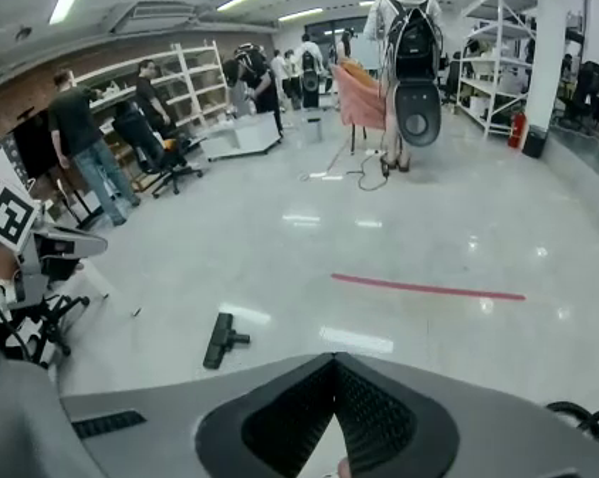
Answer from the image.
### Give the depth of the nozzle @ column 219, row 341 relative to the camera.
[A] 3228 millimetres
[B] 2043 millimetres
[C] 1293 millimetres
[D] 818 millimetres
[D]

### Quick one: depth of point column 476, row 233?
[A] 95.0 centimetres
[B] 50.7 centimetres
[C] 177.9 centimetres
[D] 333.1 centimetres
[A]

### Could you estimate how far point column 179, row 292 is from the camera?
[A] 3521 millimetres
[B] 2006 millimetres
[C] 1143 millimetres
[C]

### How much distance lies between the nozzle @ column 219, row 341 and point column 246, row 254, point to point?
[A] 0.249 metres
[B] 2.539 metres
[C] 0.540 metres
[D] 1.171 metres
[C]

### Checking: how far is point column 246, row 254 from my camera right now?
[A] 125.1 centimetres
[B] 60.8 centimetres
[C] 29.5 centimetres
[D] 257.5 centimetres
[A]

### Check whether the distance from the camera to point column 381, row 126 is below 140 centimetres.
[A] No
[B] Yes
[A]

